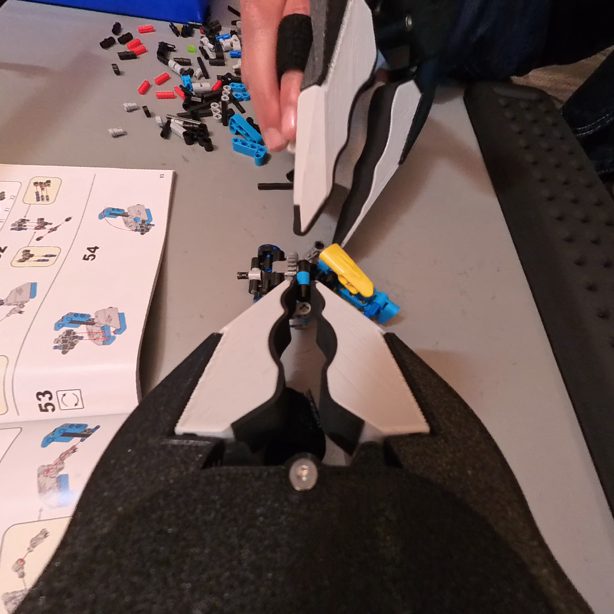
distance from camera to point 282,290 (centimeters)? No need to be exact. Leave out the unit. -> 12
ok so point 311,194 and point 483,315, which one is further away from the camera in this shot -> point 483,315
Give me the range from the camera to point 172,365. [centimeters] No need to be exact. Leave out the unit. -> 16
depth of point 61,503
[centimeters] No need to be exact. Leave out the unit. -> 11
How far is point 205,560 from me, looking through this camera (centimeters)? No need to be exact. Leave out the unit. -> 4
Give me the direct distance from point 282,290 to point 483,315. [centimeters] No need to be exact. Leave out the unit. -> 16
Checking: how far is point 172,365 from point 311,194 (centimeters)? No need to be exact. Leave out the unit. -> 13
